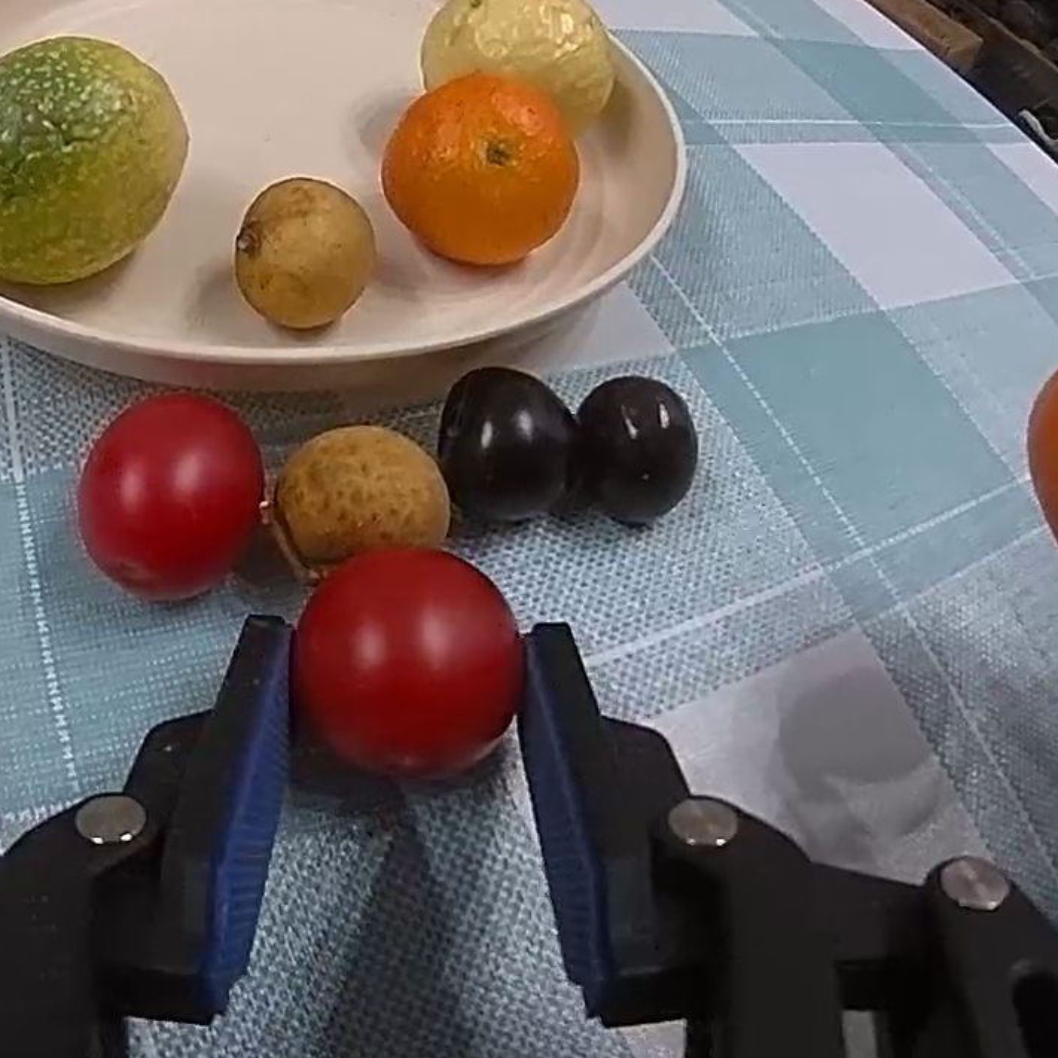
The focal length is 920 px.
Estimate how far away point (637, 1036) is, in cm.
10.9
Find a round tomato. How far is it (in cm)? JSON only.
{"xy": [411, 648], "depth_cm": 10.8}
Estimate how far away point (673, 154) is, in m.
0.21
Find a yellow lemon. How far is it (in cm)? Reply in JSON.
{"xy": [534, 30], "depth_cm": 21.0}
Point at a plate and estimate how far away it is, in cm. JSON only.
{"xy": [286, 36], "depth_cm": 26.9}
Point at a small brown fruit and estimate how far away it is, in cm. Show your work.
Location: (302, 252)
Opposite edges: (271, 320), (337, 187)
Span in the image = √((337 - 271)² + (320 - 187)²) = 148 px
Physical span ≈ 2.9 cm
Depth = focal length · physical span / span in the image = 920 · 2.9 / 148 = 18.0 cm
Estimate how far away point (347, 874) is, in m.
0.12
